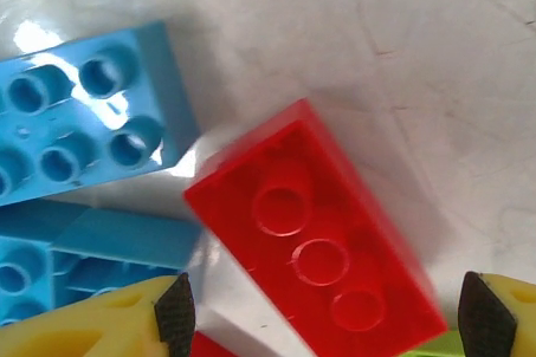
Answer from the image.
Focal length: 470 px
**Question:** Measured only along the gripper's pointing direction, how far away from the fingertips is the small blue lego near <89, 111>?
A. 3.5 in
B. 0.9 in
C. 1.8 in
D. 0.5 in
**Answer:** B

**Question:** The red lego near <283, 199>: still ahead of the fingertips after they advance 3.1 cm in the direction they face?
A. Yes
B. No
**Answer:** B

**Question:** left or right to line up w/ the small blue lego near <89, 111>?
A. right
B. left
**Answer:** B

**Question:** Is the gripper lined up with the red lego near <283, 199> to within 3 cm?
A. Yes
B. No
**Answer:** A

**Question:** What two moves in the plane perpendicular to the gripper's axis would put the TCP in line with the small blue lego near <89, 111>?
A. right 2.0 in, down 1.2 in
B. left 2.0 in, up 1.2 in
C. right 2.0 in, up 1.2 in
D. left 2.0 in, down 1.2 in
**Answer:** B

